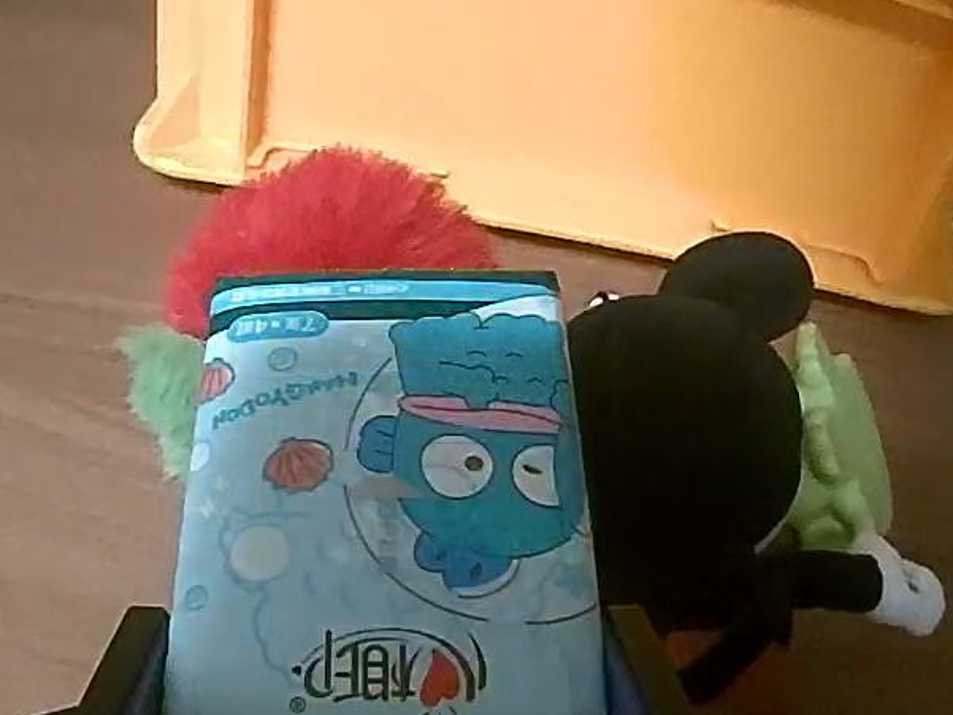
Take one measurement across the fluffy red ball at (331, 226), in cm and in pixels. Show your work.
True span ≈ 5.9 cm
Opposite edges: (170, 265), (451, 198)
Span in pixels = √((451 − 170)² + (265 − 198)²) = 289 px
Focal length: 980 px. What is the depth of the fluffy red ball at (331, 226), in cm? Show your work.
Depth = focal length × true span ÷ span in pixels = 980 × 5.9 ÷ 289 = 20.0 cm
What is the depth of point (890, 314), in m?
0.31
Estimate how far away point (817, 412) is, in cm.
21.7
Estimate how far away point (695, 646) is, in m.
0.17
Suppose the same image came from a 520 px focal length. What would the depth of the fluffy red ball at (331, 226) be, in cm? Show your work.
Depth = focal length × true span ÷ span in pixels = 520 × 5.9 ÷ 289 = 10.6 cm
